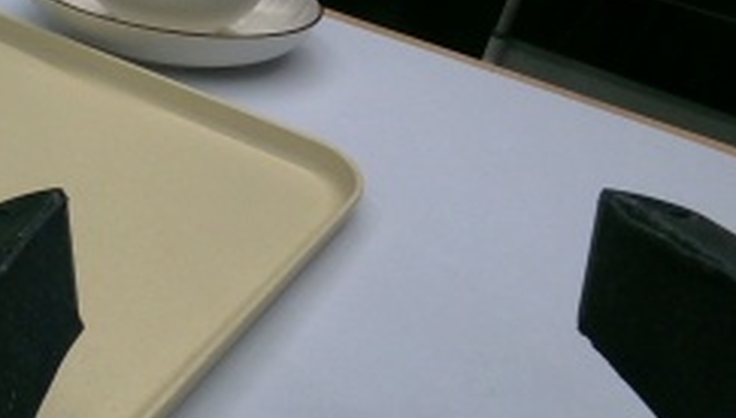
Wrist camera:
What distance is the surface at [177, 128] from the camera at? Use a full sentence.
Answer:
The range from the camera to the surface at [177, 128] is 282 mm.
What distance is the surface at [443, 62] from the camera at? Use a full sentence.
Answer:
The range from the camera to the surface at [443, 62] is 461 mm.
What distance is the surface at [698, 77] from the camera at? Use a full sentence.
Answer:
The range from the camera to the surface at [698, 77] is 1616 mm.
